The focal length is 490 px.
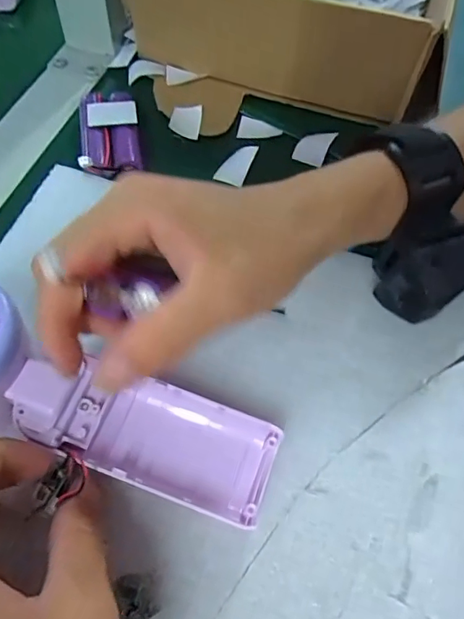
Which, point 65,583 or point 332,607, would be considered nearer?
point 65,583

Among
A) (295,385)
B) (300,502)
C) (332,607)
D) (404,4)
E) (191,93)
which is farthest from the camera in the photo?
(404,4)

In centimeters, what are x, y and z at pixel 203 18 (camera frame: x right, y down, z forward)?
(-1.9, -18.8, 31.6)

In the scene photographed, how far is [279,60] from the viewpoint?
32.2 centimetres

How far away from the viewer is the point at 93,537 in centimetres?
16.8

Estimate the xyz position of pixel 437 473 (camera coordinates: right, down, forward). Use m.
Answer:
(0.092, 0.074, 0.219)

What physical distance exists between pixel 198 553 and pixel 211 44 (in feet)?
1.01

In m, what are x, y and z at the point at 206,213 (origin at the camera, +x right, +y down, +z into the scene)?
(-0.009, -0.036, 0.183)

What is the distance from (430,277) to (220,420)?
11.7cm

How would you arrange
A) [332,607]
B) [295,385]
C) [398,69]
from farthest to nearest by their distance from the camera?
1. [398,69]
2. [295,385]
3. [332,607]

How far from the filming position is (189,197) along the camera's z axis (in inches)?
7.27

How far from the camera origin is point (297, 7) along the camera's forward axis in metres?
0.29

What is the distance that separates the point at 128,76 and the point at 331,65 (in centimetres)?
14.8

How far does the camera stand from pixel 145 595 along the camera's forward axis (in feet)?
0.64

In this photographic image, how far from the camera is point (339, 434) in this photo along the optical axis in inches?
8.93

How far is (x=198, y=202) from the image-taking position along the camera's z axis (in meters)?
0.18

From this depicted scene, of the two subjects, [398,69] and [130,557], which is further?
[398,69]

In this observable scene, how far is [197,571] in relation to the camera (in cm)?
19.8

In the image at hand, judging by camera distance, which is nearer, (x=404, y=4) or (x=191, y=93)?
(x=191, y=93)

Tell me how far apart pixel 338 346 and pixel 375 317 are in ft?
0.09

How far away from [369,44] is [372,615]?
0.994 ft

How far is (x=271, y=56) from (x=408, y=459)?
0.852 ft

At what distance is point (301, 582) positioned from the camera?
7.68 inches
